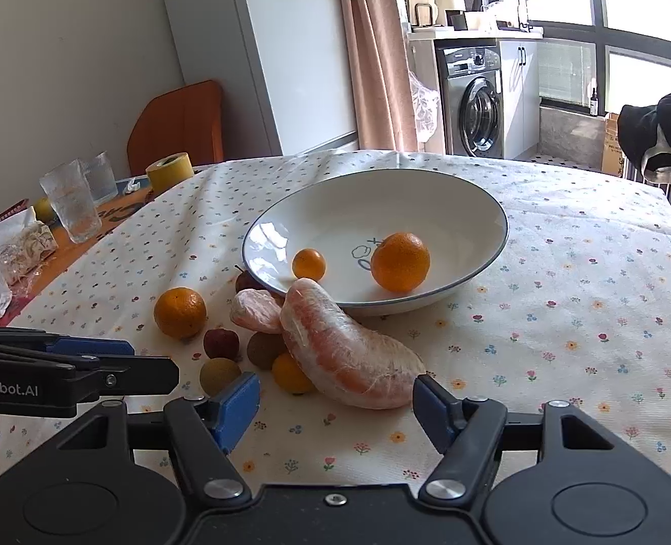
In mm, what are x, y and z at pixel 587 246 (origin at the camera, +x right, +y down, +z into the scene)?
(220, -25, 278)

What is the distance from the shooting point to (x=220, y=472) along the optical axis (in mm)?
59

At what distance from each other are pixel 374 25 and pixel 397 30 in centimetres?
9.4

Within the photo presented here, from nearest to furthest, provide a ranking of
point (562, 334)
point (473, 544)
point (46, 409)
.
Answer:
1. point (473, 544)
2. point (46, 409)
3. point (562, 334)

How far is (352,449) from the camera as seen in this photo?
0.583ft

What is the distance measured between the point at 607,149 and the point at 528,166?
2042 mm

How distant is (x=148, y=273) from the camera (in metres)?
0.36

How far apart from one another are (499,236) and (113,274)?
39.3 centimetres

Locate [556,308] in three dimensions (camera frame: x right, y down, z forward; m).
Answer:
(0.153, 0.024, 0.230)

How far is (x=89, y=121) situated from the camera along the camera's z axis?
1.07m

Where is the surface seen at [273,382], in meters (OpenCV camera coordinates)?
(-0.038, 0.067, 0.225)

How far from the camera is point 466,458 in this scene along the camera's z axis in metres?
0.06

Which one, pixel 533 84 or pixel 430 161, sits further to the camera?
pixel 533 84

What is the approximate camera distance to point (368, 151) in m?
0.54

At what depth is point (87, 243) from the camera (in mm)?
501

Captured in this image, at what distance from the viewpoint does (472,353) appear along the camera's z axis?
0.709 ft

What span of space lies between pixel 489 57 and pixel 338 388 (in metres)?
2.02

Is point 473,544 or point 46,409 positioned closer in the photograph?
point 473,544

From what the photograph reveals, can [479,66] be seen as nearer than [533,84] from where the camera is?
Yes

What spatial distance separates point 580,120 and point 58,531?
2919mm

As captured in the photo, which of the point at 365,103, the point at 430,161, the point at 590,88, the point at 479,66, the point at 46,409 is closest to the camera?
the point at 46,409

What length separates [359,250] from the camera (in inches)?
12.60

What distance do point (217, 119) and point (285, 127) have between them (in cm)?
22.1
